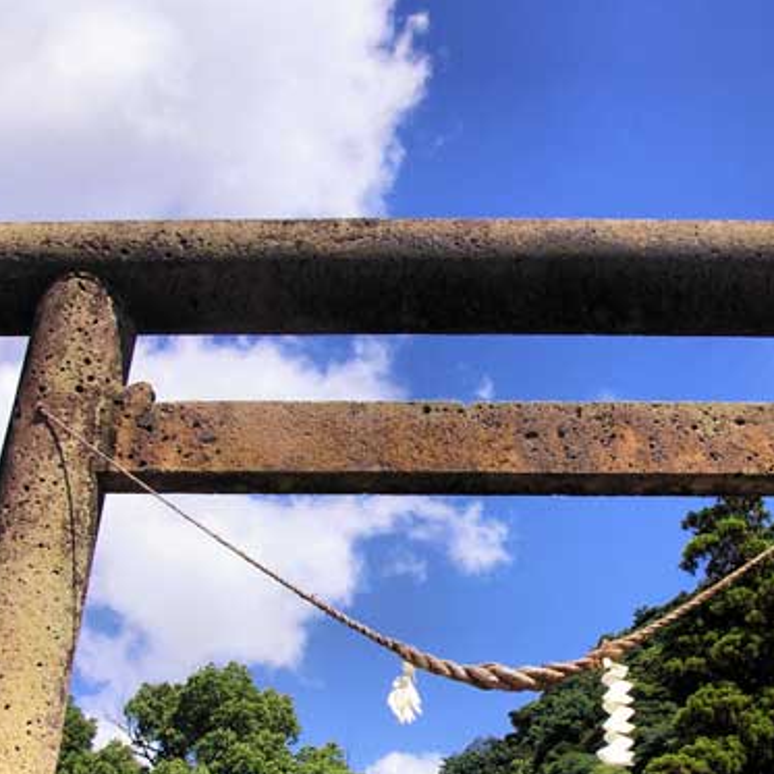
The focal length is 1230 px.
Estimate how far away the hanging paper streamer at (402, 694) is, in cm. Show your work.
Endpoints: (402, 664), (415, 721)
Physical size ~ 25.0 cm
Size in pixels = sqrt((415 - 402)**2 + (721 - 664)**2) = 58 px
Distance = focal length * physical size / size in pixels = 1230 * 25.0 / 58 = 530.2 cm
